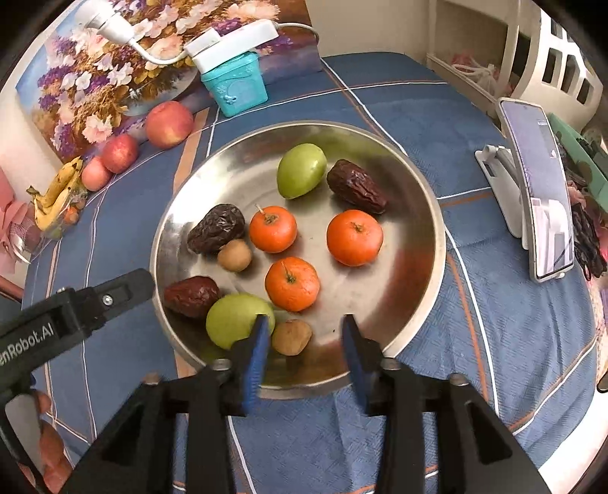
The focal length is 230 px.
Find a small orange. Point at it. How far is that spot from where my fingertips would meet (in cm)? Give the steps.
Where the fingertips would meet: pixel (304, 325), depth: about 12.9 cm
Small orange: pixel (292, 284), depth: about 14.1 cm
Ahead = object depth - fingertip depth = 14.1 - 12.9 = 1.2 cm
Right of the fingertips: about -0.7 cm
Down from the fingertips: about -2.2 cm
Total distance = sqrt(ahead^2 + right^2 + down^2) = sqrt(1.2^2 + (-0.7)^2 + (-2.2)^2) = 2.6 cm
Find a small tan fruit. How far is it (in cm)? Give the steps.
Pixel: (235, 254)
Edge pixels: (226, 244), (244, 269)
Apparent size = sqrt((244 - 226)^2 + (269 - 244)^2) = 31 px
Real size: about 2.3 cm
Distance = focal length * real size / apparent size = 230 * 2.3 / 31 = 17.1 cm
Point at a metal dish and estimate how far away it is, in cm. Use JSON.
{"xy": [391, 295], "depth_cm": 14.7}
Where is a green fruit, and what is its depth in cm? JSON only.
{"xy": [303, 165], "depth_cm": 17.2}
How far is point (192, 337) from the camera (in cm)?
14.6
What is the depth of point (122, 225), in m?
0.238
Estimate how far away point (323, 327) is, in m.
0.155
